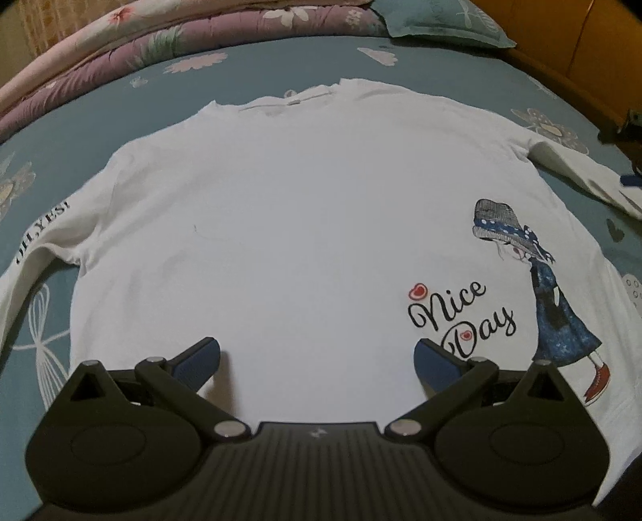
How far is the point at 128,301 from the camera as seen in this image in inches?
6.67

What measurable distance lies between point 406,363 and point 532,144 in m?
0.301

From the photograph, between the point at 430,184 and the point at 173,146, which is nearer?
the point at 430,184

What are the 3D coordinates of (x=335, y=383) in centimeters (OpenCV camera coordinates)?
(0.9, 5.8, 14.4)

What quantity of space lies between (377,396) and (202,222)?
0.168 meters

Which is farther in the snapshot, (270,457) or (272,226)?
(272,226)

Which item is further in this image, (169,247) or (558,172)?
(558,172)

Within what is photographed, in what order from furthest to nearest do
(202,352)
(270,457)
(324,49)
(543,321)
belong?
(324,49) > (543,321) > (202,352) > (270,457)

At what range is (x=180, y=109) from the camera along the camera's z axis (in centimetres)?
34.1

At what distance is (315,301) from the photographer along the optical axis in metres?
0.172

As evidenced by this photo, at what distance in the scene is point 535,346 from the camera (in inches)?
5.94

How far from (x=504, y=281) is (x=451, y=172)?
0.120 meters

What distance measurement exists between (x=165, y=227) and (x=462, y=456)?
8.97 inches

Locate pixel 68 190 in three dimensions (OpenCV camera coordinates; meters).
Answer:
(-0.291, -0.093, 0.248)

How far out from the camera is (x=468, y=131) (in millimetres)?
293

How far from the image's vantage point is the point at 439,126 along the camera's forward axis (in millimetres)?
297

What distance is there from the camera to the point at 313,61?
0.450 metres

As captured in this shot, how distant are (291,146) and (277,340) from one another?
0.619 feet

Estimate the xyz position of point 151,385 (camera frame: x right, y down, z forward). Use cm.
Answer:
(-5.1, 3.6, 7.6)

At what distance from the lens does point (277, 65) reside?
0.439 meters

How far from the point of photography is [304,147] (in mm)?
264

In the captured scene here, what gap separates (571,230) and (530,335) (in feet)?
0.479

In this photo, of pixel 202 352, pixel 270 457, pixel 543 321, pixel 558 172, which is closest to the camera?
pixel 270 457
